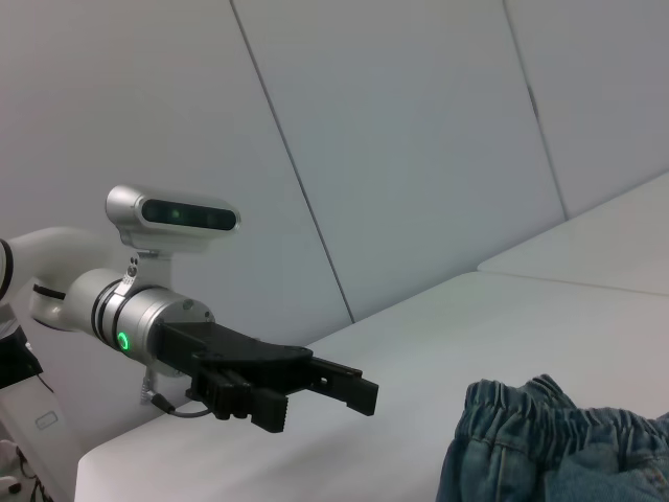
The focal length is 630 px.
In three-dimensional space, how far apart are point (386, 324) and point (120, 169)? [mm] Digits only.
387
Find the tabletop and give the pixel.
(439, 325)
From the camera, how far is point (643, 16)? [mm] Digits only.
1017
Point to the shorts, then give the depth in mm.
(554, 440), 355 mm
